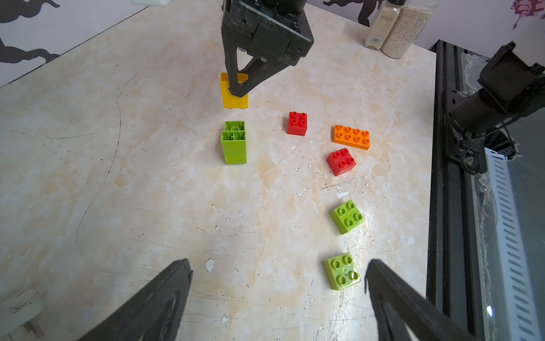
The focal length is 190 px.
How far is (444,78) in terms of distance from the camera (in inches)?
18.11

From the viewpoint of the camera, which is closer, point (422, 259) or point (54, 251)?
point (54, 251)

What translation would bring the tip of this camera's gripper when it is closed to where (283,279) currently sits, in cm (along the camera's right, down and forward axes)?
(1.1, 8.2, 13.7)

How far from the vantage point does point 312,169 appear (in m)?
0.308

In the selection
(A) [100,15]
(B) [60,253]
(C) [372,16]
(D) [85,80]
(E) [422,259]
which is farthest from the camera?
(C) [372,16]

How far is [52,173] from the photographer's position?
10.20 inches

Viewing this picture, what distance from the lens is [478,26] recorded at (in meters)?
0.500

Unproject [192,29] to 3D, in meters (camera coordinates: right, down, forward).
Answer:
(-0.192, -0.294, 0.445)

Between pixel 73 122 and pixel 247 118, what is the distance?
27.3cm

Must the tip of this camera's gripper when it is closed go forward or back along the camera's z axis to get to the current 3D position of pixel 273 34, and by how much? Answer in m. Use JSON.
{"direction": "forward", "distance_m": 0.042}

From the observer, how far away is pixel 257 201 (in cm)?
27.3

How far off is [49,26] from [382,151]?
2.176 ft

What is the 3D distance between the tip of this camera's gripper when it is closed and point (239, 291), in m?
0.160

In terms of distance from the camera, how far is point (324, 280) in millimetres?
236

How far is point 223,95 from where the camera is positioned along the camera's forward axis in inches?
9.13

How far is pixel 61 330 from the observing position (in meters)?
0.190

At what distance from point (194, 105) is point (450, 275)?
0.456m

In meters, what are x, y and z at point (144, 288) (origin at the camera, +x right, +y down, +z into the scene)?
(-0.051, 0.046, 0.074)

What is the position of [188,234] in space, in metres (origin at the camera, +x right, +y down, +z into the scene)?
(-0.110, 0.085, 0.243)

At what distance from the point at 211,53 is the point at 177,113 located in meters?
0.165

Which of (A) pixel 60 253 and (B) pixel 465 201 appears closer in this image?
(A) pixel 60 253

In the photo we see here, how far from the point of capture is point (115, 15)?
0.448 m

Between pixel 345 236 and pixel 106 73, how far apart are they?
488mm

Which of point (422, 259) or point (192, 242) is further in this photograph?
point (422, 259)

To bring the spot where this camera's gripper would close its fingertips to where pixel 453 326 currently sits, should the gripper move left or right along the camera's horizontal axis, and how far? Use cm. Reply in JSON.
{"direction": "right", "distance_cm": 5.4}

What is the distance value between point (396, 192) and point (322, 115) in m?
0.178

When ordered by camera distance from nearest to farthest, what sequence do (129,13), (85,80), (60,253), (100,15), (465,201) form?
1. (60,253)
2. (465,201)
3. (85,80)
4. (100,15)
5. (129,13)
